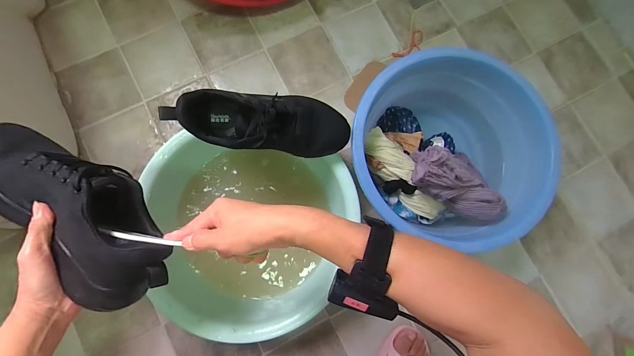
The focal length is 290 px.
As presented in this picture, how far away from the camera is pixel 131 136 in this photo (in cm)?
64.4

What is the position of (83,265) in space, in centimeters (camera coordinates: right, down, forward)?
(-25.9, 9.7, 31.7)

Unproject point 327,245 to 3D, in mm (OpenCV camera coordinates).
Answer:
(9, 62, 262)

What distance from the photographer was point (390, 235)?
0.26 m

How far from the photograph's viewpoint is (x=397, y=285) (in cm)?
24.8

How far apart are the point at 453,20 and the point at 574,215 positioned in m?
0.56

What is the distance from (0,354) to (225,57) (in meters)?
0.62

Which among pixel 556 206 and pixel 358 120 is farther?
pixel 556 206

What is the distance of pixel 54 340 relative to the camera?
312 millimetres

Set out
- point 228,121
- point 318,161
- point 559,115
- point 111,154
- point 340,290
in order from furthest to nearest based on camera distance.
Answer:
point 559,115 > point 111,154 > point 318,161 > point 228,121 > point 340,290

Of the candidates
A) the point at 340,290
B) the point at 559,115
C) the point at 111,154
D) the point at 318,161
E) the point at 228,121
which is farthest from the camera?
the point at 559,115

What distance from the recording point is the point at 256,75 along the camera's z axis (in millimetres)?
685

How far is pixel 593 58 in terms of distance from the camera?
709mm

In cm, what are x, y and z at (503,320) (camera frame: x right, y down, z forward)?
(14.0, 10.7, 21.5)

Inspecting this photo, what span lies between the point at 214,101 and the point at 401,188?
1.227ft

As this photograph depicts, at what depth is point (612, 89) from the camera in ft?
2.36

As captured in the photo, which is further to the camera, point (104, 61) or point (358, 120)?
point (104, 61)

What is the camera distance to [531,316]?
8.46 inches

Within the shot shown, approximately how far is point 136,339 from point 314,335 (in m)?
0.35

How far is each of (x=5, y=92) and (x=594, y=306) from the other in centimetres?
126.9

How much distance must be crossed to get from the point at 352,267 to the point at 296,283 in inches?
13.11

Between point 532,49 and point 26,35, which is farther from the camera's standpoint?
point 532,49

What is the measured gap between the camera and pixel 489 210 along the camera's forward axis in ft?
1.66
